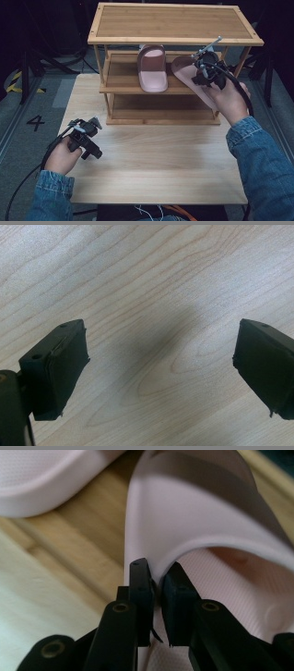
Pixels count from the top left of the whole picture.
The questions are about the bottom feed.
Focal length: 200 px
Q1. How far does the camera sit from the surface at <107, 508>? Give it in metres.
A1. Approximately 0.165 metres

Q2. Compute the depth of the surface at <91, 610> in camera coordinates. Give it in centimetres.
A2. Approximately 31.1 centimetres

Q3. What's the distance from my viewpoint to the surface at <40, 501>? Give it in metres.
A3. Approximately 0.130 metres

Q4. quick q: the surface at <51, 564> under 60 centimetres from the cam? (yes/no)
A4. Yes

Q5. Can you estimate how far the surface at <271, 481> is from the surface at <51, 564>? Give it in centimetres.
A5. Approximately 32.2 centimetres

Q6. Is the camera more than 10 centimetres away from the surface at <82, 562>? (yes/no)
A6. Yes

